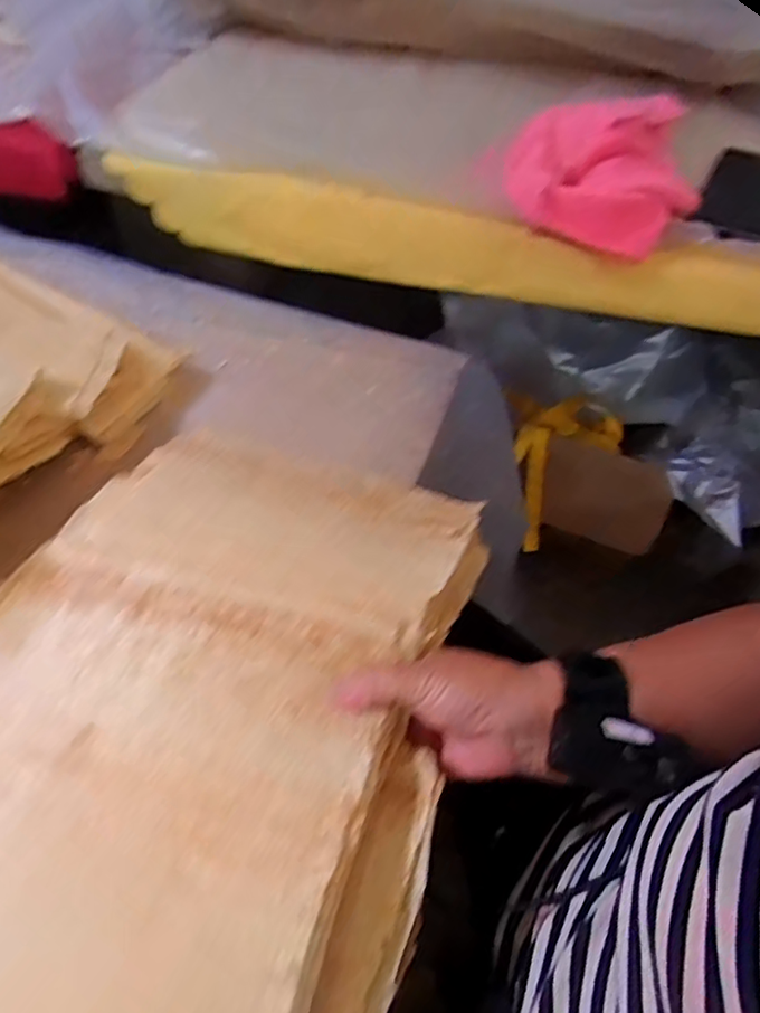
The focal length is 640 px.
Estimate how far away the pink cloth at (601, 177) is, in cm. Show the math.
Edges: (505, 192), (697, 193)
Actual span ≈ 17.3 cm
Span in the image = √((697 - 505)² + (193 - 192)²) = 192 px
Depth = focal length × actual span / span in the image = 640 × 17.3 / 192 = 57.7 cm
